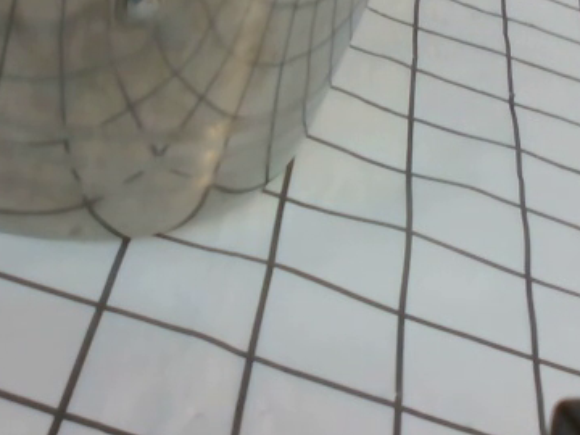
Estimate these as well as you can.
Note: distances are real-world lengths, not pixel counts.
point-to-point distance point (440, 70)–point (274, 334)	19.2 cm
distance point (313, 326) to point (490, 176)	12.9 cm
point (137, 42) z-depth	25.0 cm
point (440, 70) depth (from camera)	45.1 cm
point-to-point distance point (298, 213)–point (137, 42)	11.7 cm
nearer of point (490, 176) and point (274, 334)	Point (274, 334)
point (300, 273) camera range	33.0 cm
